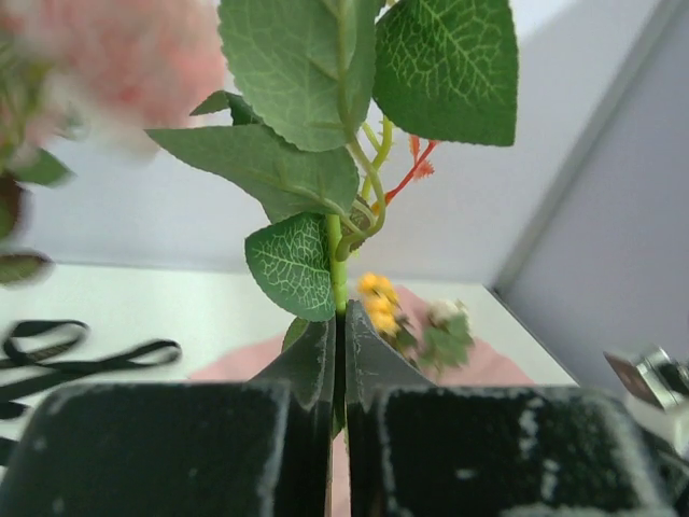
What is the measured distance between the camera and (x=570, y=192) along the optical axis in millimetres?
1025

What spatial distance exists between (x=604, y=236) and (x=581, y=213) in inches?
3.14

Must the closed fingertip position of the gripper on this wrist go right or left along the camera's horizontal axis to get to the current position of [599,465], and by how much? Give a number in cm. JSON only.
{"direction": "right", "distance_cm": 2.0}

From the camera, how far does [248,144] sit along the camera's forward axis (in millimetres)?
88

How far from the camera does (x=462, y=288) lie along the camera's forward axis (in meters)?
1.10

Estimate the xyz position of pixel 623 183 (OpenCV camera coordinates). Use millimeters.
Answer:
(604, -171, 913)

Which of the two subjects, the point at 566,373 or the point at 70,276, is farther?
the point at 566,373

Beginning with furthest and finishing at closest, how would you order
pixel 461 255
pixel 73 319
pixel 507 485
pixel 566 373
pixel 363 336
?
pixel 461 255 > pixel 566 373 > pixel 73 319 > pixel 363 336 > pixel 507 485

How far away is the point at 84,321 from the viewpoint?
24.38 inches

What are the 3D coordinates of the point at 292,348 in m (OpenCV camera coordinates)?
(-0.013, 0.021, 0.101)

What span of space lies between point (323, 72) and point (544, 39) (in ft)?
2.96

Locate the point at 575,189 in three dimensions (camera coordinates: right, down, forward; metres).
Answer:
(0.552, -0.177, 1.014)

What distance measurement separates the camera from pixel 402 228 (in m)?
0.94

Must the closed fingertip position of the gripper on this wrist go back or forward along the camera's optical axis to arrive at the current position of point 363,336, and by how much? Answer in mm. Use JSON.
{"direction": "back", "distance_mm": 41}

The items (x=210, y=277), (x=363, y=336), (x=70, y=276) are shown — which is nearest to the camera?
(x=363, y=336)

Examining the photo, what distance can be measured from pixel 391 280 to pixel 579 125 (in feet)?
1.84

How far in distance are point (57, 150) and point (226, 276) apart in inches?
13.49

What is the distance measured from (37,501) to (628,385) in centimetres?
37.2

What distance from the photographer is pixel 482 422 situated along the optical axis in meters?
0.03

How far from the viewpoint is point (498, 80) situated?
7.8cm

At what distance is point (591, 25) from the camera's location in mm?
817

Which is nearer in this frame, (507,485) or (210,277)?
(507,485)

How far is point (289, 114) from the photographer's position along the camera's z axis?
0.08 metres

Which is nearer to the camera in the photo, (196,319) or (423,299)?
(196,319)

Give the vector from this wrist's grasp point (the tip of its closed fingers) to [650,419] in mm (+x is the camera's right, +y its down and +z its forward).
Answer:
(213, 92, 140)

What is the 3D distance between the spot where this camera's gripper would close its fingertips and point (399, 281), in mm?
890

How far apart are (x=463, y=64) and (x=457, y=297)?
1.00 m
